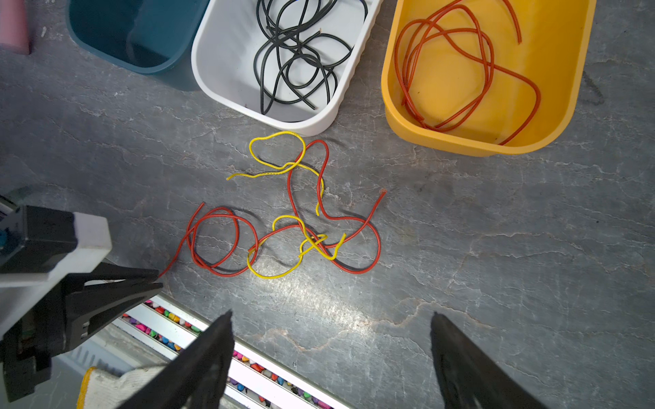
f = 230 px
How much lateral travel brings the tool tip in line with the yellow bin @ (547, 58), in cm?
right by 21.9
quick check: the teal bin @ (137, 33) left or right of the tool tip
left
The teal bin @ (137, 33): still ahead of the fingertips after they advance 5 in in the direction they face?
Yep.
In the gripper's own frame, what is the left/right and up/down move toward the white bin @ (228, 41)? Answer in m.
left by 0.117 and up by 0.119
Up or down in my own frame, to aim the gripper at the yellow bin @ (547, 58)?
up
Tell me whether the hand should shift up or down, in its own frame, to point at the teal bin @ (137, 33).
up
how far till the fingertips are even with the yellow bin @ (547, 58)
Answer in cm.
19.9
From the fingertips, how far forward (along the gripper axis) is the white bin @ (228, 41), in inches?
10.1
